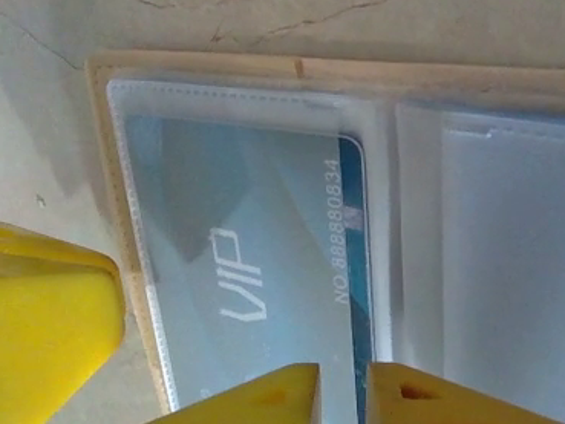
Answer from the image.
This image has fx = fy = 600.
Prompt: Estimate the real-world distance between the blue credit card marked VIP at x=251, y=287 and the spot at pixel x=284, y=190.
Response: About 2.5 cm

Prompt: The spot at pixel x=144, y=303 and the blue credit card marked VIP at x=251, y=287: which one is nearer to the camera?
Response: The blue credit card marked VIP at x=251, y=287

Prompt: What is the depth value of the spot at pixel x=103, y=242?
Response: About 17.1 cm

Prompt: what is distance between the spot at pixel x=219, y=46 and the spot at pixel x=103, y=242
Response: About 7.9 cm

